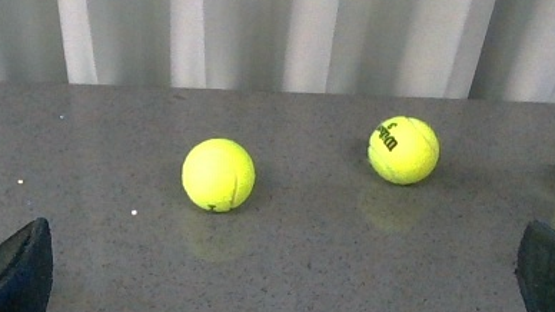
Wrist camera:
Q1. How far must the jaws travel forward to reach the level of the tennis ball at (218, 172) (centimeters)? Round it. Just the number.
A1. 34

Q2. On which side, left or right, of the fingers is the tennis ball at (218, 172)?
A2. left

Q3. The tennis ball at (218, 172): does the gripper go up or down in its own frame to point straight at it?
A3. down

